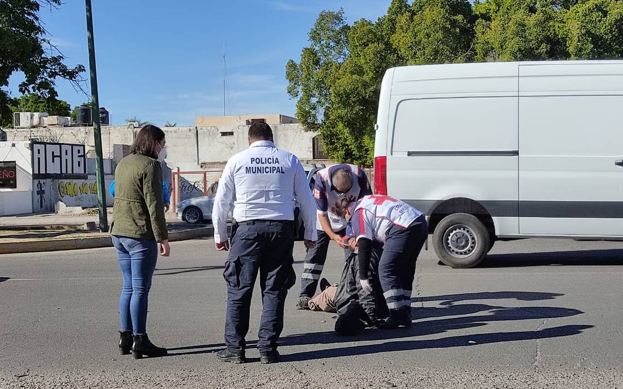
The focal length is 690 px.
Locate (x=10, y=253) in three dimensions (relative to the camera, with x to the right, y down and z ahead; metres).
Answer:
(-5.81, 1.14, 13.30)

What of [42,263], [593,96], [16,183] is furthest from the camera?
[16,183]

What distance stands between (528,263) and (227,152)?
3388cm

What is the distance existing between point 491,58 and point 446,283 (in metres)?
19.0

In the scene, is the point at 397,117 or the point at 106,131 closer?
the point at 397,117

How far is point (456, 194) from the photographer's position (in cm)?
947

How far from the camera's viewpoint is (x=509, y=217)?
30.9 feet

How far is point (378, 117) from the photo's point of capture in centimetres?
977

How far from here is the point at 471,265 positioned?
9.60m

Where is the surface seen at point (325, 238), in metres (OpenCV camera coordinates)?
(0.15, 0.46, 7.16)

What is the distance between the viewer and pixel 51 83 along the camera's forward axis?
1577 centimetres

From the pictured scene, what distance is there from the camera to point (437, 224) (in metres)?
9.79

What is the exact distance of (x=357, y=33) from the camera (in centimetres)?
3116

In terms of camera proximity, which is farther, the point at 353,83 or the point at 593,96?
the point at 353,83

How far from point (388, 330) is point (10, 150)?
26406 mm

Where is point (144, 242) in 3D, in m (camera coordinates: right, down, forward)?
(-1.26, 0.36, 5.17)

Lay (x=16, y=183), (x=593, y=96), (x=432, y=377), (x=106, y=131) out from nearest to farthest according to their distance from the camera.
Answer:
1. (x=432, y=377)
2. (x=593, y=96)
3. (x=16, y=183)
4. (x=106, y=131)

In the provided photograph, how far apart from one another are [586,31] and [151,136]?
2096cm

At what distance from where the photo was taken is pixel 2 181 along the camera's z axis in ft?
90.7

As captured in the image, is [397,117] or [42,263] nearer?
[397,117]

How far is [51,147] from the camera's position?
2953 centimetres

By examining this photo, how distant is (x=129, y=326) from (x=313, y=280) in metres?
2.26

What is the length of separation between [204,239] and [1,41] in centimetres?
589
